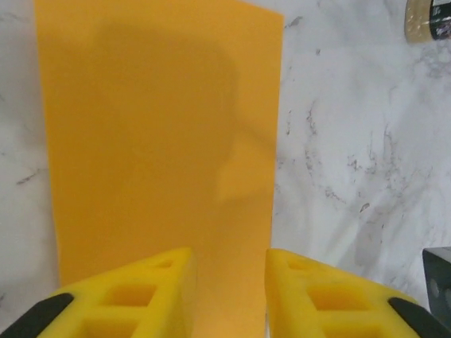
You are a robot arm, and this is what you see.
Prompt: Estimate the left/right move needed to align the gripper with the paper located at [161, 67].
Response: About 0.024 meters to the left, I think.

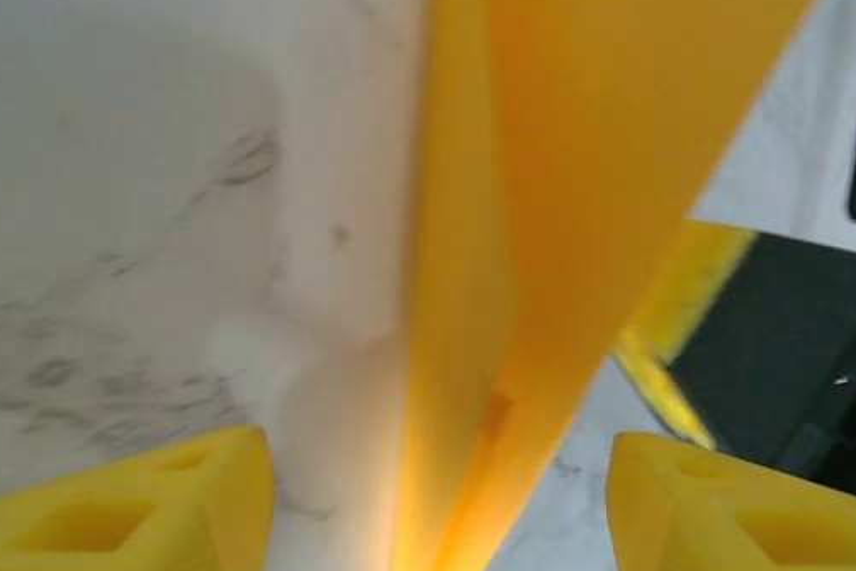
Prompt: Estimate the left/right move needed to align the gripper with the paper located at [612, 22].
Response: About 0.030 meters to the right, I think.

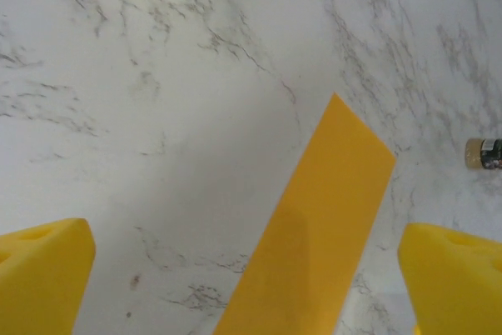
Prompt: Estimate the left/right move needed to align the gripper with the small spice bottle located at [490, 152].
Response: About 0.275 meters to the right, I think.

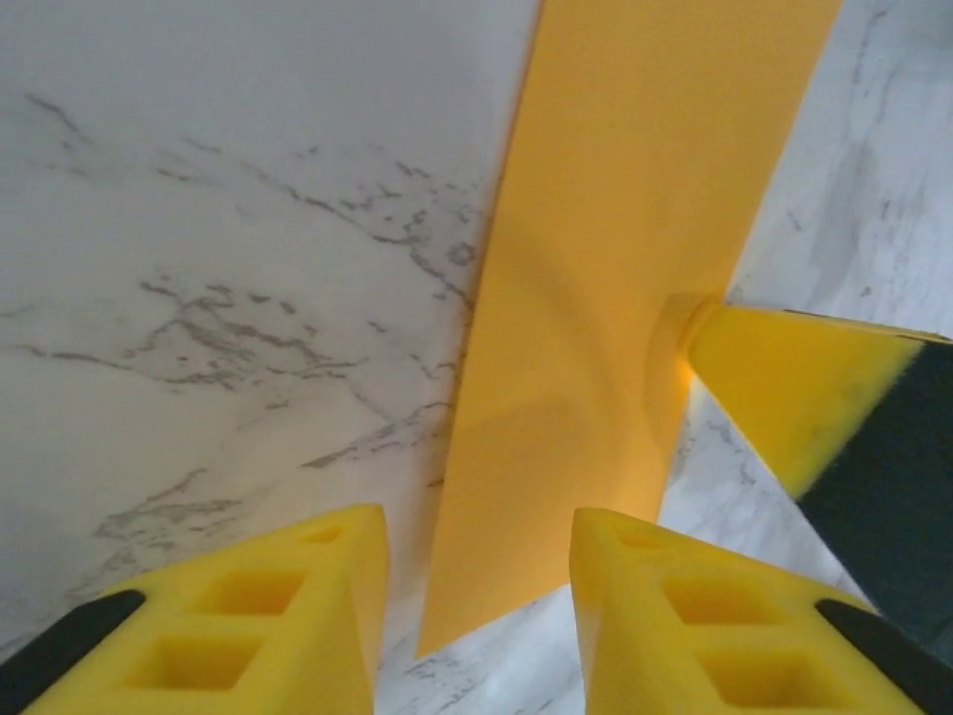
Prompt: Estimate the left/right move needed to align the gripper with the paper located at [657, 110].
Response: About 0.035 meters to the right, I think.

